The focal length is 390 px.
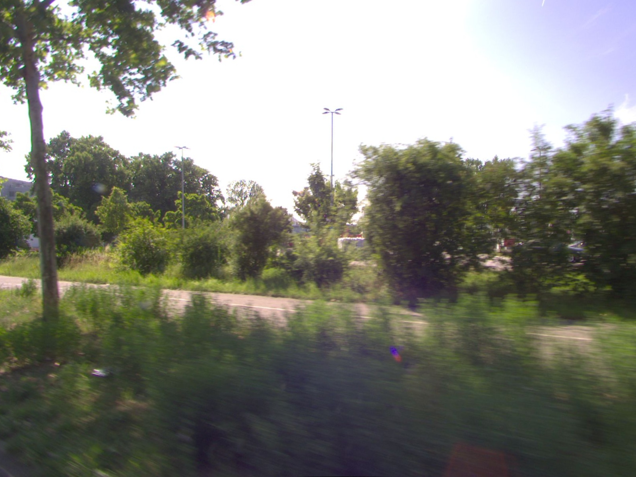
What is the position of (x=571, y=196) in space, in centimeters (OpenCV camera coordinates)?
(595, -94, 884)

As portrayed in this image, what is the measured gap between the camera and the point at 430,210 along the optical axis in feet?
31.2

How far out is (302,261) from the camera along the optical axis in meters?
12.7

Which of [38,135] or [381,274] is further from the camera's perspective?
[381,274]

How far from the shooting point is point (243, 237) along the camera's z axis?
13.9 meters

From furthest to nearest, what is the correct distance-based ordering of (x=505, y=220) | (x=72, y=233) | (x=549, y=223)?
1. (x=72, y=233)
2. (x=505, y=220)
3. (x=549, y=223)

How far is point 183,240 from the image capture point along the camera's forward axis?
54.3 ft

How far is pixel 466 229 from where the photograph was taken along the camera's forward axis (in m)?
9.81

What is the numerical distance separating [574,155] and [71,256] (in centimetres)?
2413

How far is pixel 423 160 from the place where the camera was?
9.81m

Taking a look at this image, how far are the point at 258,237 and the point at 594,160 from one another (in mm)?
10058

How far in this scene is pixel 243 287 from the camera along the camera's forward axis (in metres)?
12.8

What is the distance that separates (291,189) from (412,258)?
14.1m

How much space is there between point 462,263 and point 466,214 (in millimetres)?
1374

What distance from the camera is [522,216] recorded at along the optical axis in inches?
349

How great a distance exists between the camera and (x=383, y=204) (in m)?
10.1

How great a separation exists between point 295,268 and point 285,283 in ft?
1.90

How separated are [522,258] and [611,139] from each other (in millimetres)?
2899

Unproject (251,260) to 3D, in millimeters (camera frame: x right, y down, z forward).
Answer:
(-2435, 783, 14488)

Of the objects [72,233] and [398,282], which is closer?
[398,282]

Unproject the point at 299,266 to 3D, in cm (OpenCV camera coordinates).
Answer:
(-58, 91, 1298)

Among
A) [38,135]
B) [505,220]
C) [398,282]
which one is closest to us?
[38,135]

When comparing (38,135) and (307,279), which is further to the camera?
(307,279)
